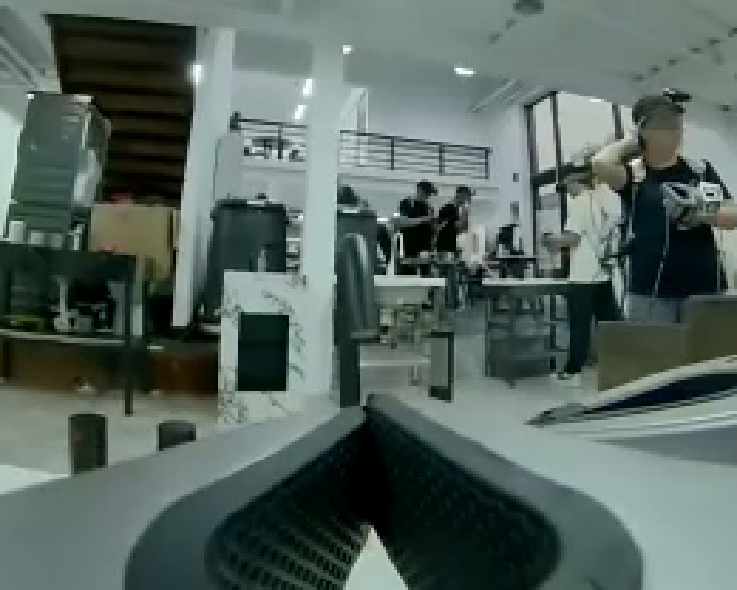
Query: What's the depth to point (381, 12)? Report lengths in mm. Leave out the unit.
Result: 2915
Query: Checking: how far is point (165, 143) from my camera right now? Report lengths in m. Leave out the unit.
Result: 3.893
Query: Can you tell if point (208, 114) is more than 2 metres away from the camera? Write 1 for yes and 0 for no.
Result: 1
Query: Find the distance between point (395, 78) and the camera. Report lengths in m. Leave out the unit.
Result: 5.235
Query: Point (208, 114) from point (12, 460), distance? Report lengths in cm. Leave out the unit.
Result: 267.3
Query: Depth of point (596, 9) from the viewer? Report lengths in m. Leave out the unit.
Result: 2.615
